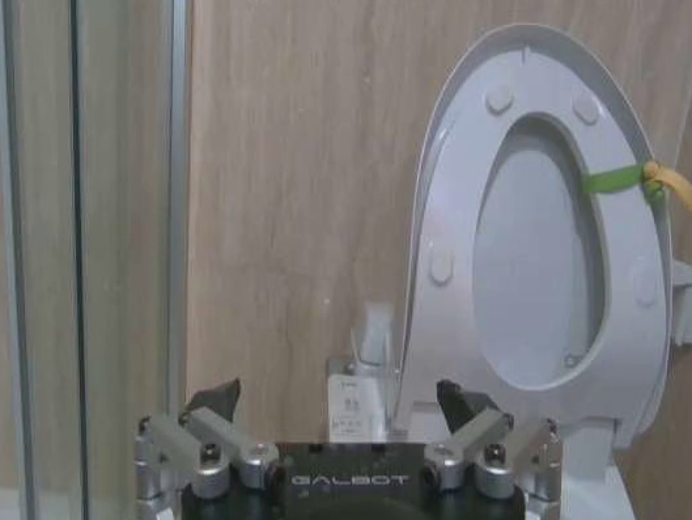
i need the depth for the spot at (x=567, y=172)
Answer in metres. 0.659 metres
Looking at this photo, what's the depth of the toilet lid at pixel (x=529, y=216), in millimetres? 666 millimetres
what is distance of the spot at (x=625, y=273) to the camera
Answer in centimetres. 61.6 centimetres
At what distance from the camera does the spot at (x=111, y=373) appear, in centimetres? 65.6 centimetres
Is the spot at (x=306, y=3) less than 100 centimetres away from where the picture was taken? Yes
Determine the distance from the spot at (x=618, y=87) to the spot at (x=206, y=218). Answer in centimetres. 75.5 centimetres
